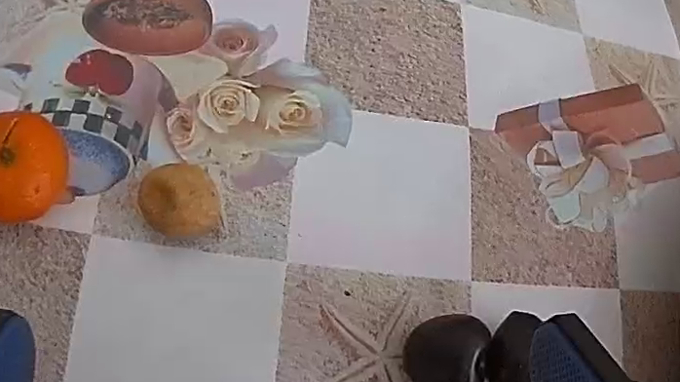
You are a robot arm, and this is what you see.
If a robot correctly reported which side of the dark fruit at <442, 352> the small orange at <15, 158> is on, what did it report, right or left? Answer: left
As the camera sees it, on which side, left or right, is the small brown fruit at <177, 198> free to be touched without a sideways swipe also catching the dark fruit at <442, 352>? Answer: left
Reading the image line by line, starting at the top like a page of text, which of the dark fruit at <442, 352> or the small orange at <15, 158> comes earlier? Answer: the small orange
If the small brown fruit at <177, 198> is struck on the side facing toward the small orange at <15, 158>, which way does it get knocked from the camera's view, right or left? Answer: right
Rotate this image 180 degrees: would the dark fruit at <442, 352> then appear lower than the small brown fruit at <177, 198>? Answer: no
